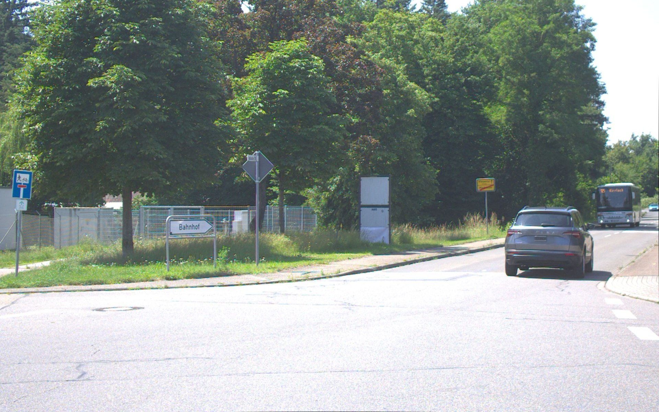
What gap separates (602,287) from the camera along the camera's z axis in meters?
23.4

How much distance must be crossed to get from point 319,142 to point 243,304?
20.1 m

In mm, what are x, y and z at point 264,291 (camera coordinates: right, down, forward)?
(-1132, 1592, 21054)

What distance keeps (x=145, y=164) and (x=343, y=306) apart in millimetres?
16069

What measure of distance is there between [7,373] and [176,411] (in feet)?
8.47

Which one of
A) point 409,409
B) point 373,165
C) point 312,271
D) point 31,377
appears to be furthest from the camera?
point 373,165

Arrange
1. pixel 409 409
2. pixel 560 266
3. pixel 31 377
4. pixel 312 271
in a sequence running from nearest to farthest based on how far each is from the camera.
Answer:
pixel 409 409 < pixel 31 377 < pixel 560 266 < pixel 312 271

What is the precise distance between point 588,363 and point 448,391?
231 centimetres

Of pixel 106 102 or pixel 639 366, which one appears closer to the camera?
pixel 639 366

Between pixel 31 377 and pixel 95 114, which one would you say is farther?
pixel 95 114

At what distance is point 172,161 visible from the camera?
3280 centimetres

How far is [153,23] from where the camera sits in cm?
3328

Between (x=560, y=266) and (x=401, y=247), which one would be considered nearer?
(x=560, y=266)

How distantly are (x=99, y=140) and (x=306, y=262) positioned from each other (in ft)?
22.9

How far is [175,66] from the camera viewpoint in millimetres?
36197

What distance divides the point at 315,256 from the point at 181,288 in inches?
437

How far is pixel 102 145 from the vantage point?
1278 inches

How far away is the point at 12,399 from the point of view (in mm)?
9043

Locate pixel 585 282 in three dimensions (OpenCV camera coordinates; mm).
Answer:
(5421, 1683, 24750)

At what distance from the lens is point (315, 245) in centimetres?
3674

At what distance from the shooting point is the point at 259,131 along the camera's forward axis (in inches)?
1520

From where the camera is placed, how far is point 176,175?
33.8m

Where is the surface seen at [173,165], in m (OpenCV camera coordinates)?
(-4.38, -1.03, 33.45)
